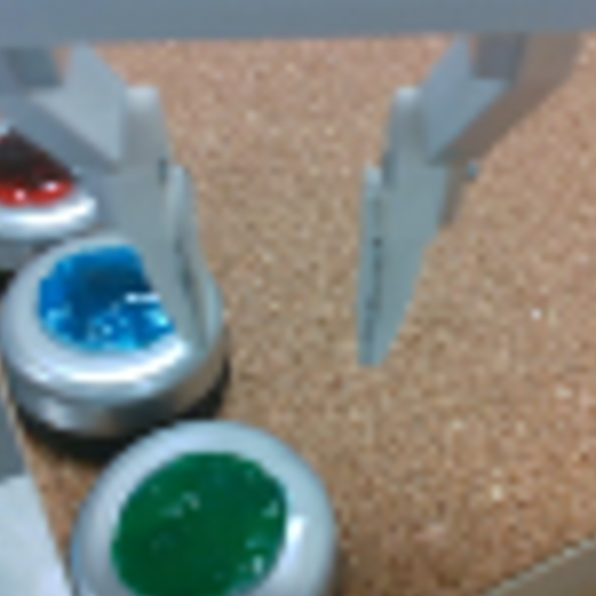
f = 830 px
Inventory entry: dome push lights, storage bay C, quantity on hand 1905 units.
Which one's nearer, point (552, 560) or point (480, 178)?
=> I'd say point (552, 560).
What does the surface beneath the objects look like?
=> A brown, speckled, cork-like surface
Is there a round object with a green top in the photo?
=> Yes, there is.
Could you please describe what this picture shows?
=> A grey two-fingered gripper is positioned above a speckled brown surface, with round silver-rimmed objects bearing red, blue and green tops on the left and at the bottom.
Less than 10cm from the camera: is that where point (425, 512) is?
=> no
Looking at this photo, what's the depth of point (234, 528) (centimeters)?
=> The depth is 20.8cm.
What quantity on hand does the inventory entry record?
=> 1905 units
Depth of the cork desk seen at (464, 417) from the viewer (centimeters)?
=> Maybe 27.8cm.
